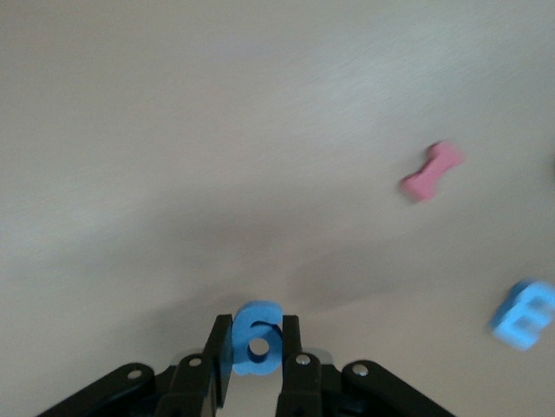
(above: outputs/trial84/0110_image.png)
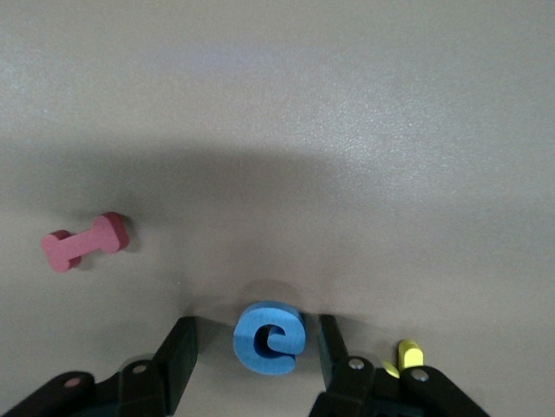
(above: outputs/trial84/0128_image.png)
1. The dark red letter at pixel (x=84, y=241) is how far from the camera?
13.8 cm.
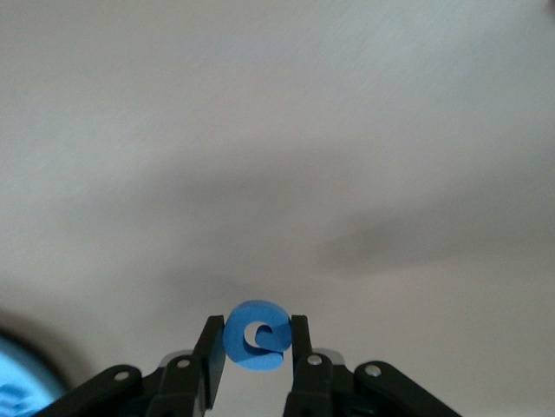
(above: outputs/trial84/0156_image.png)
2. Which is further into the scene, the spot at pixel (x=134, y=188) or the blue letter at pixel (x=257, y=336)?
The spot at pixel (x=134, y=188).
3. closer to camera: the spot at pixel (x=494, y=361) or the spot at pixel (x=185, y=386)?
The spot at pixel (x=185, y=386).
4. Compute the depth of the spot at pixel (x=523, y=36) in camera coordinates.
18.2 cm.
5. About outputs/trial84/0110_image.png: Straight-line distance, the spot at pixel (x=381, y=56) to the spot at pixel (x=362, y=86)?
1.8 cm.
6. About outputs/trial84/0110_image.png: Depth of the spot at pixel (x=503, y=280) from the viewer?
18.9 cm.
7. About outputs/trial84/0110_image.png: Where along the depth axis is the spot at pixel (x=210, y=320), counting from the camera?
19.9 cm.
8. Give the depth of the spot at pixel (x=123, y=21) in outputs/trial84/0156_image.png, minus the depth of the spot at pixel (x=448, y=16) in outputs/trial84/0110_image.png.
2.6 cm.
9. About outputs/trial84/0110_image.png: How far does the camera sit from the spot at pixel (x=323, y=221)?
18.9 cm.
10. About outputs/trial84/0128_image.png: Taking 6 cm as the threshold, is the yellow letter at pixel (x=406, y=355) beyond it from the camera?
Yep.
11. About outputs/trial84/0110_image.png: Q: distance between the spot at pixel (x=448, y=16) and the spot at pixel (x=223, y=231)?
16.5 cm.
